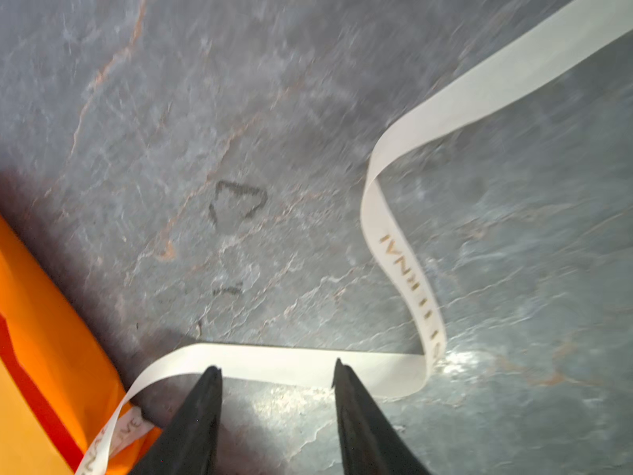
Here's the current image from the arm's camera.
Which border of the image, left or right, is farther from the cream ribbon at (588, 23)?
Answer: left
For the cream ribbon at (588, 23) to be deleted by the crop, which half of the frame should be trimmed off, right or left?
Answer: right
